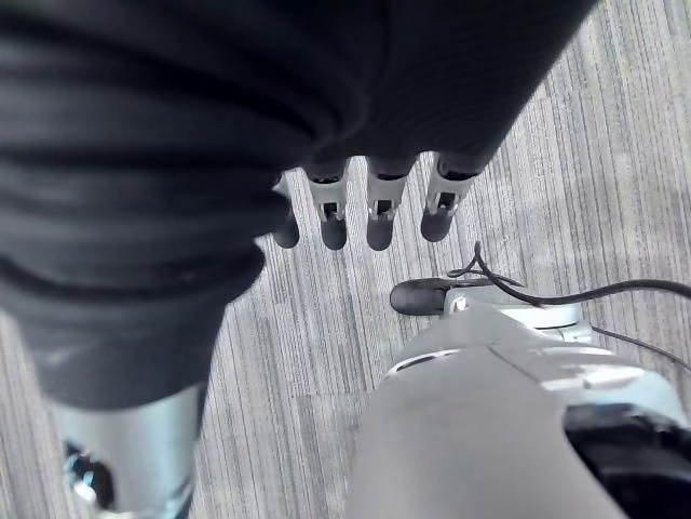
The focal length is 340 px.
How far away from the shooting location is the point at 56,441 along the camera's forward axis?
0.836 m

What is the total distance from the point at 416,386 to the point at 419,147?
0.357 feet

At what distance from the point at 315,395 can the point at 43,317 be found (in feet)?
2.161

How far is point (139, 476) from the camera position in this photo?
0.072 metres

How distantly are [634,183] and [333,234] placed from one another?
1.931 ft

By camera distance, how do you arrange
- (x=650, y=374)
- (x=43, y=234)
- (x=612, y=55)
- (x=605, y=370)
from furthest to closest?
(x=612, y=55)
(x=650, y=374)
(x=605, y=370)
(x=43, y=234)

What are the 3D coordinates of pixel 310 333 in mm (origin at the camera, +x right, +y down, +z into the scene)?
(-36, 112, 660)

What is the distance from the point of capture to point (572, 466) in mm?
85

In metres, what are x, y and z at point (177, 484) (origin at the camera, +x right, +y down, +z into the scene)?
(-0.035, 0.048, 0.079)

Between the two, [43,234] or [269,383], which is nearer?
[43,234]

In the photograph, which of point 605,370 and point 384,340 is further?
point 384,340

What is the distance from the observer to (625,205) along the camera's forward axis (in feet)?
1.731

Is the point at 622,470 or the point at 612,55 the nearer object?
the point at 622,470

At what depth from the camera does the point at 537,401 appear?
11.5cm

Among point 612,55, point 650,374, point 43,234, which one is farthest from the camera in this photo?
point 612,55

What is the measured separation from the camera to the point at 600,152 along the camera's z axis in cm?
53.7

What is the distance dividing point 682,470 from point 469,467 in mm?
46

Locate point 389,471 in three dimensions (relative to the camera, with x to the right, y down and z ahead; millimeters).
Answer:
(19, 62, 108)

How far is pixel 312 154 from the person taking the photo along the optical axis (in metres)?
0.072

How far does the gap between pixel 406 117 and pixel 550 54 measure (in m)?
0.028

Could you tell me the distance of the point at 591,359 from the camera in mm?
171

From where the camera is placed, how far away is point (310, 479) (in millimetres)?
699

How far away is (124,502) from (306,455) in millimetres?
699
